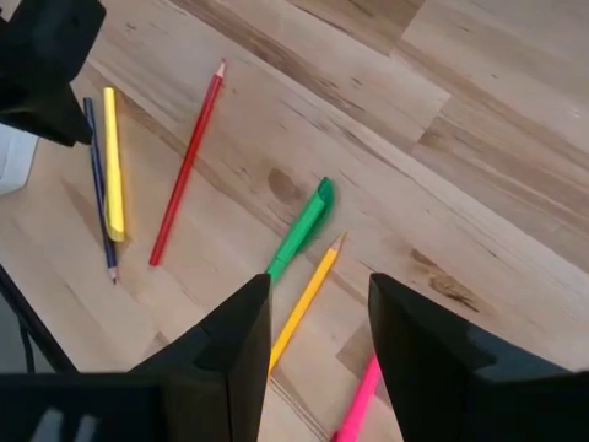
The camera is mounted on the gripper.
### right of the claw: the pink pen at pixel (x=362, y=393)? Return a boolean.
True

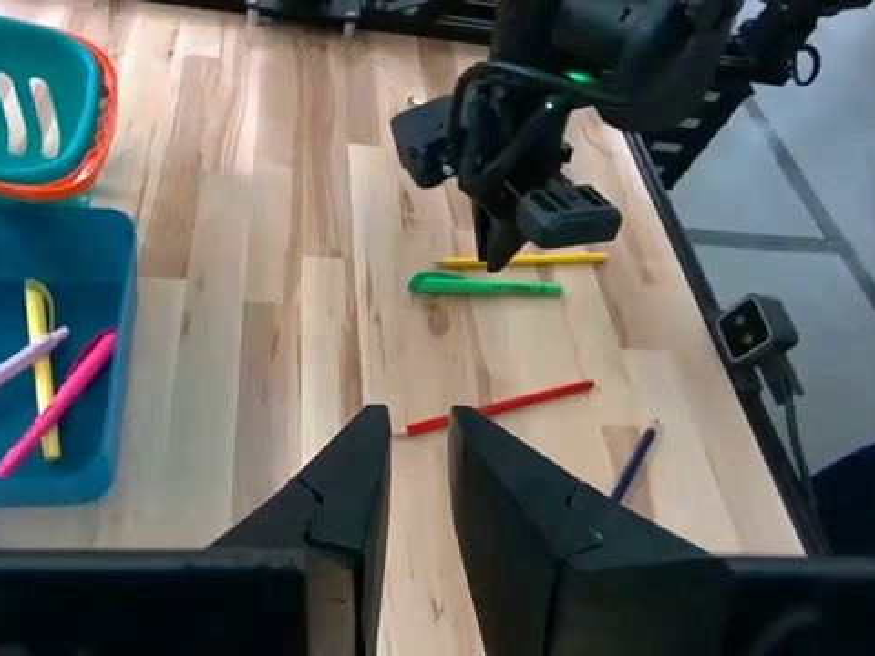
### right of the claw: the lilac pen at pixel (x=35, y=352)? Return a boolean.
False

